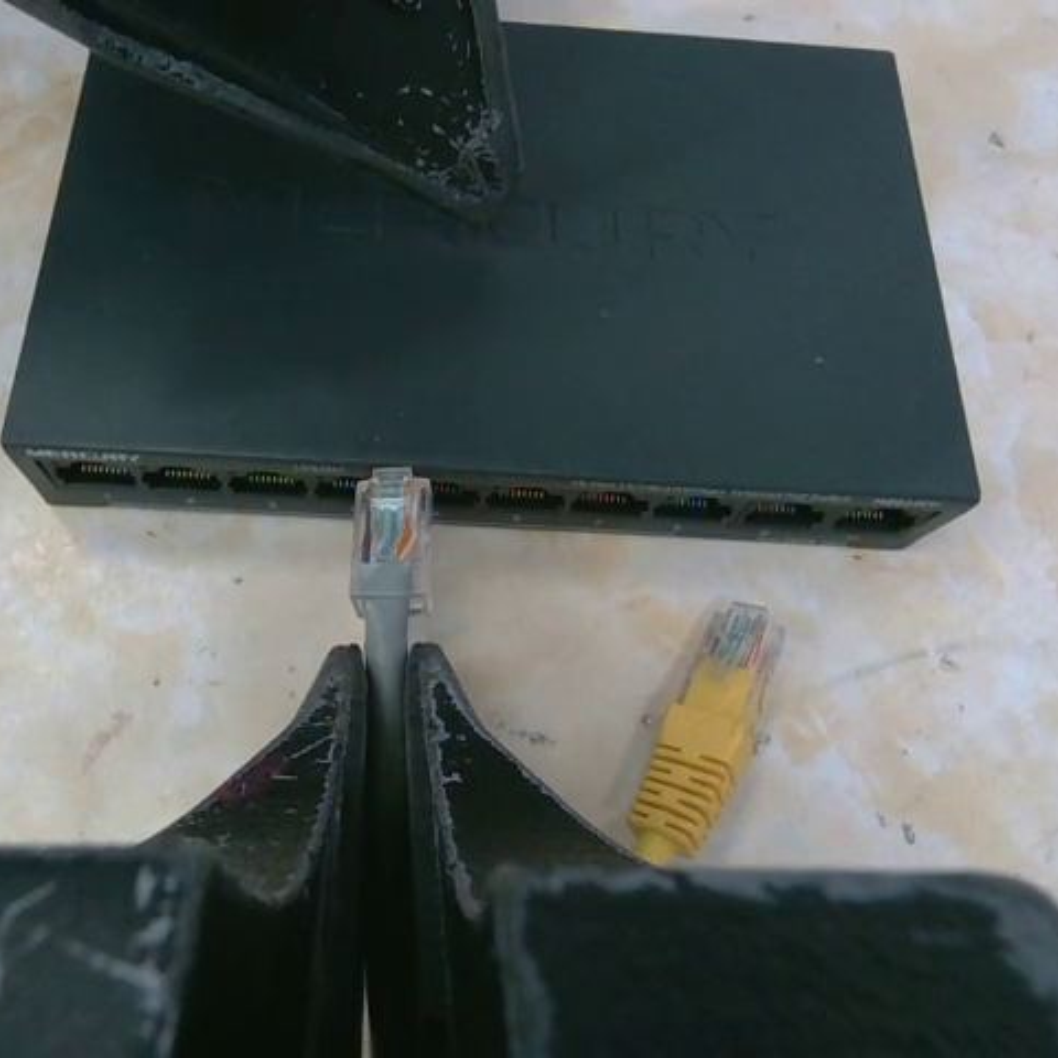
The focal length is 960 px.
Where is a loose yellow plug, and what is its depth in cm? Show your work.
Pixel: (704, 739)
Edges: (662, 719), (754, 750)
Span in the image = √((754 - 662)² + (750 - 719)²) = 97 px
True span ≈ 1.5 cm
Depth = focal length · true span / span in the image = 960 · 1.5 / 97 = 14.8 cm
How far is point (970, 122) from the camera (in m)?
0.218
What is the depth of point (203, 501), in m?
0.168
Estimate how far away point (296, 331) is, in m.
0.158
